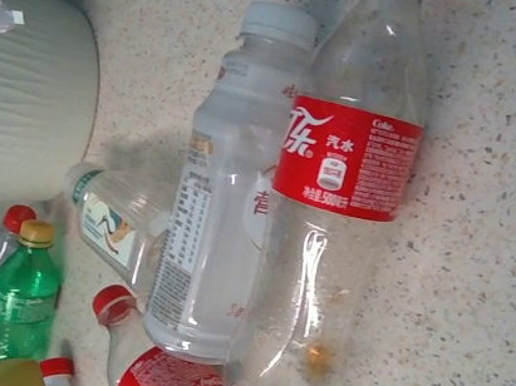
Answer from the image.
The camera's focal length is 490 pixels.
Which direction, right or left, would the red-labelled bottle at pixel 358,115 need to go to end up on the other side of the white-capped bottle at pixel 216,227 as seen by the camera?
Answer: left
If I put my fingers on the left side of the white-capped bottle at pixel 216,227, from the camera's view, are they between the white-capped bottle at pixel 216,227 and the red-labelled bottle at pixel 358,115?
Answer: no
